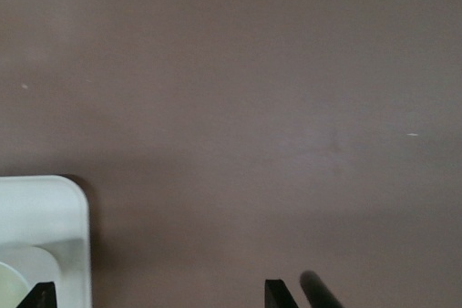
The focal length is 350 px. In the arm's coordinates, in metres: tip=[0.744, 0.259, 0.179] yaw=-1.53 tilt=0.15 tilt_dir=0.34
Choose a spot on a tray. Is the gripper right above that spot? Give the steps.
Tray: at (76, 238)
Where the gripper would land: (179, 222)
Gap right in the image ≈ -0.101 m
Gap up in the image ≈ -0.013 m
Image right, in the arm's axes = (cos(yaw), sin(yaw)) = (cos(-1.53), sin(-1.53)) = (0.041, -0.999)
Image up, in the arm's axes = (-sin(yaw), cos(yaw)) = (0.999, 0.041)
Move = gap right × image right + gap up × image up = -0.101 × (0.041, -0.999) + (-0.013) × (0.999, 0.041) = (-0.017, 0.100) m
Goal = tip + move = (0.744, 0.259) + (-0.017, 0.100) = (0.727, 0.359) m
Distance to move = √((-0.017)² + 0.100²) = 0.101 m
Lined up (within 0.02 m)? 0.101 ≥ 0.02, so no
